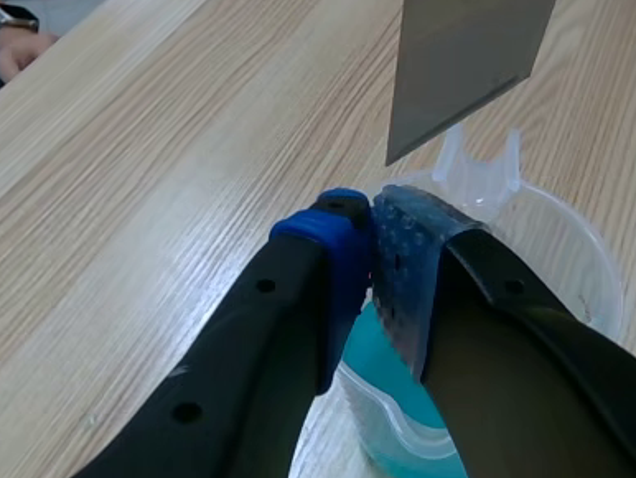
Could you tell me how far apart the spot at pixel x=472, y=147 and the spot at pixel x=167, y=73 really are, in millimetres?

197 millimetres.

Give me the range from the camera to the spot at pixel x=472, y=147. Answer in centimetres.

34 centimetres.

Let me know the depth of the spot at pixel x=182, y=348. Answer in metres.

0.29 metres.

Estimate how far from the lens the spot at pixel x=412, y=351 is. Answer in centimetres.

11 centimetres.

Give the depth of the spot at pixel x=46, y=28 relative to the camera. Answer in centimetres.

181 centimetres.

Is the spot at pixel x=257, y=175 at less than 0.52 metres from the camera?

Yes.

